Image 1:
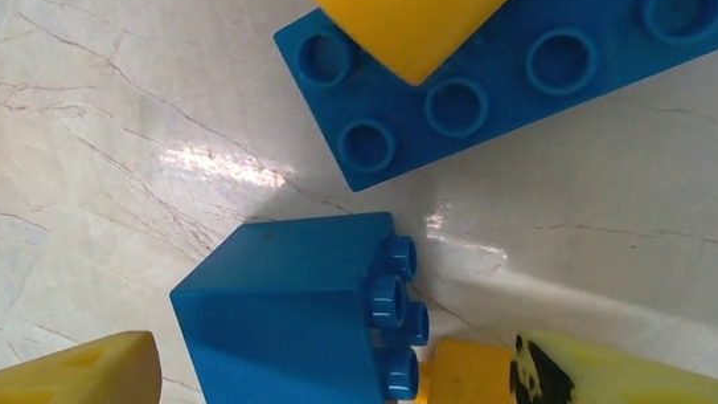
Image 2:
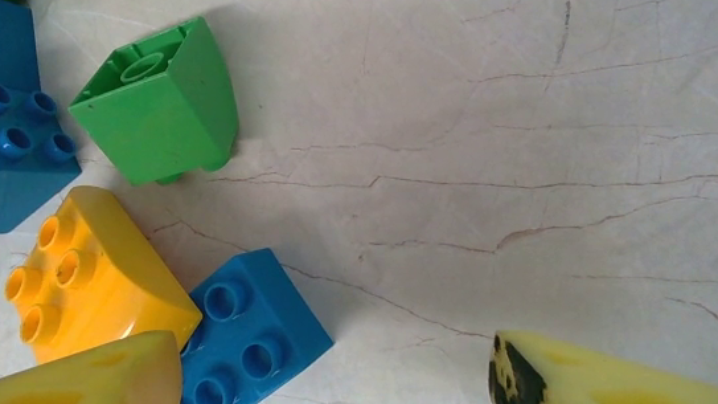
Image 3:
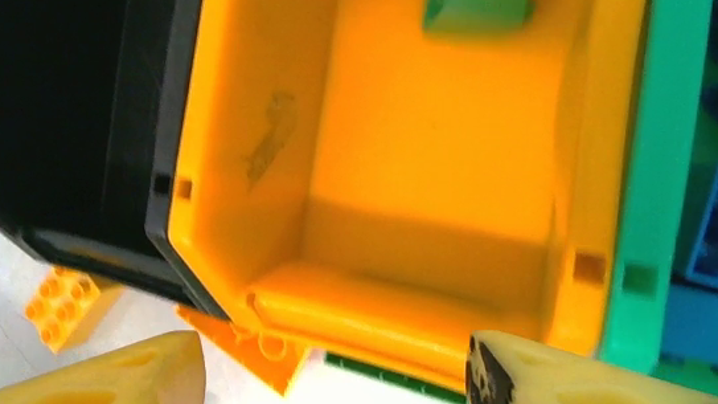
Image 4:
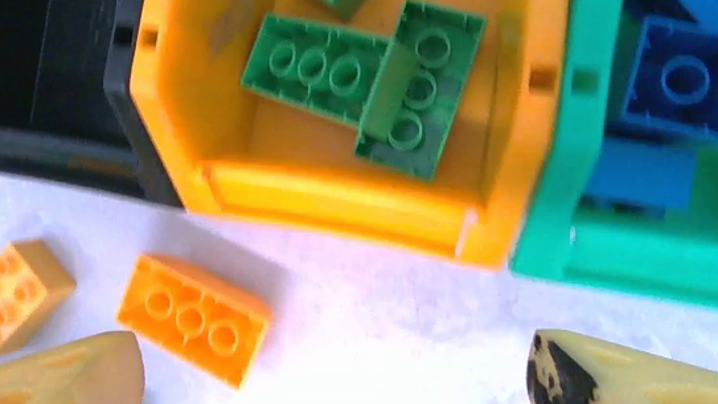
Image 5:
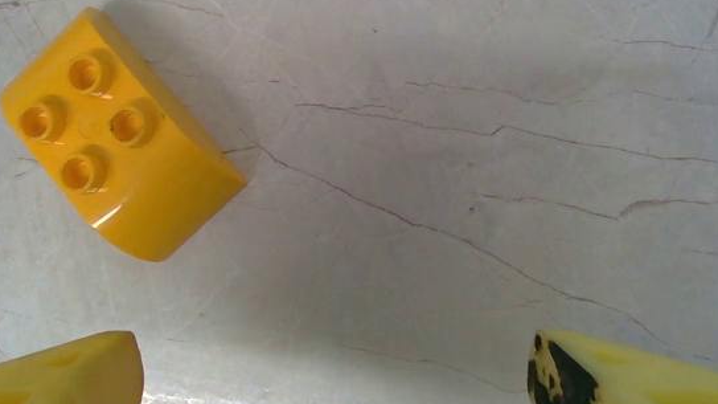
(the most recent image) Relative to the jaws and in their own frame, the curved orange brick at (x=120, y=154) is 2 inches to the left, 1 inch up and 2 inches forward.
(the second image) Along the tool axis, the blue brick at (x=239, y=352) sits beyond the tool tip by 1 inch.
